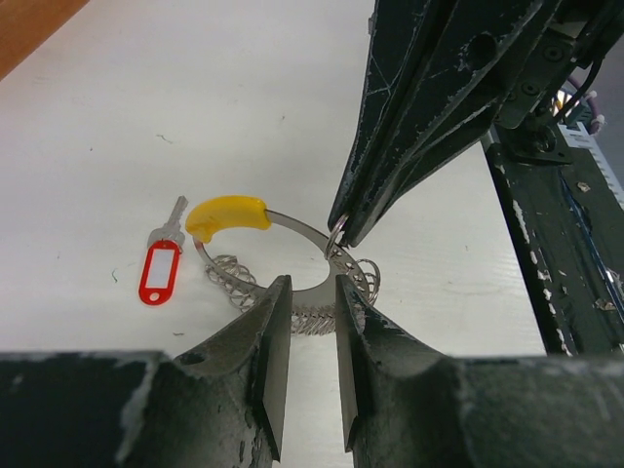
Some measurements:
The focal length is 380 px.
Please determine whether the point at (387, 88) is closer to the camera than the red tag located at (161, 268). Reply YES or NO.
YES
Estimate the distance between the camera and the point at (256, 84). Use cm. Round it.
39
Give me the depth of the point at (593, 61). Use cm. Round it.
35
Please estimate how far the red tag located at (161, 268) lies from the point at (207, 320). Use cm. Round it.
5
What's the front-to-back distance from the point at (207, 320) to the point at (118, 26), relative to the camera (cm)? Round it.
17
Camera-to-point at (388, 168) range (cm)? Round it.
13
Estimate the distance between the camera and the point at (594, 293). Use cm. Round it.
30
